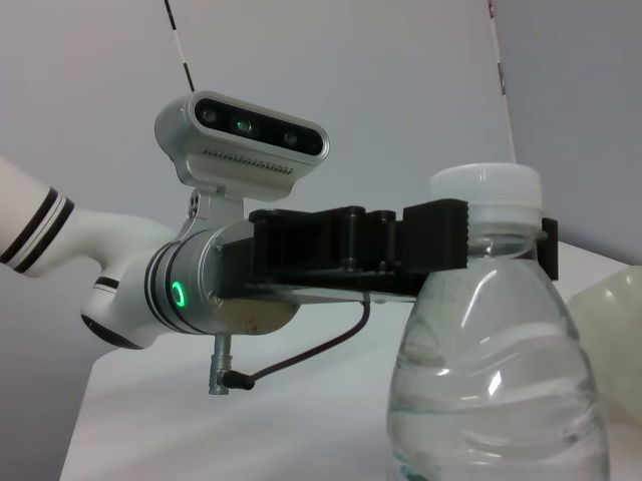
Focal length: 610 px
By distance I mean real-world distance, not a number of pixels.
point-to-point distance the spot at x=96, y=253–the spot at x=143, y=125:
40.6cm
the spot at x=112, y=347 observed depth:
80.4cm
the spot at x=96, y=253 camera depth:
37.8cm
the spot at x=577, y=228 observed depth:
75.5cm
